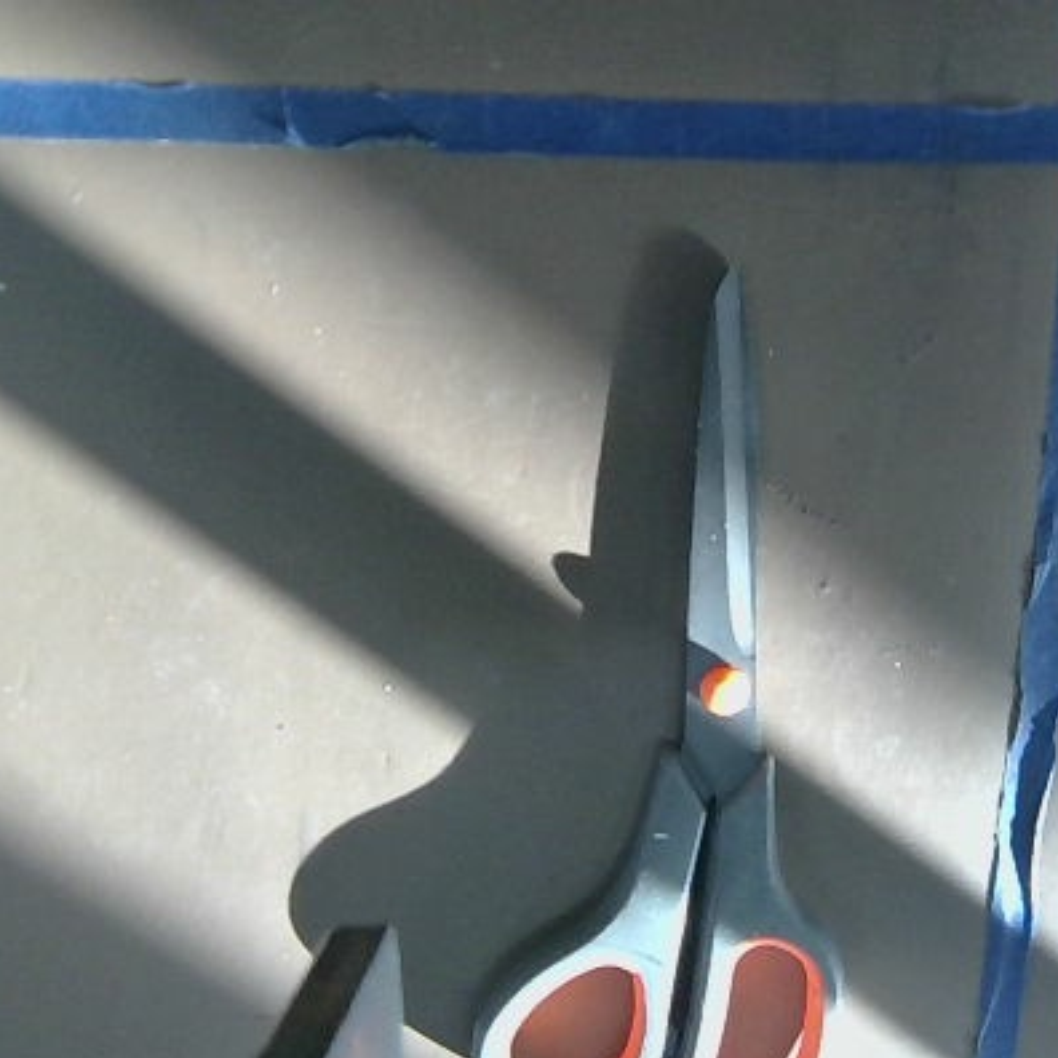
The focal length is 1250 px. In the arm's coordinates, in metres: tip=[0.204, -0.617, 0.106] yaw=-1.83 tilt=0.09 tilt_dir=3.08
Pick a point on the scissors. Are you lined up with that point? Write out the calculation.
Scissors: at (693, 973)
Where the gripper would land: (740, 696)
Error right in the image: about -0.011 m
Error up in the image: about -0.061 m
Image right, in the arm's axes = (cos(yaw), sin(yaw)) = (cos(-1.83), sin(-1.83)) = (-0.256, -0.967)
Image up, in the arm's axes = (-sin(yaw), cos(yaw)) = (0.967, -0.256)
Move = error right * image right + error up * image up = -0.011 * (-0.256, -0.967) + (-0.061) * (0.967, -0.256) = (-0.056, 0.026) m
New position = tip + move = (0.204, -0.617) + (-0.056, 0.026) = (0.148, -0.591) m
Distance to move = sqrt((-0.056)^2 + 0.026^2) = 0.062 m
Lined up (within 0.02 m)? 0.062 >= 0.02, so no
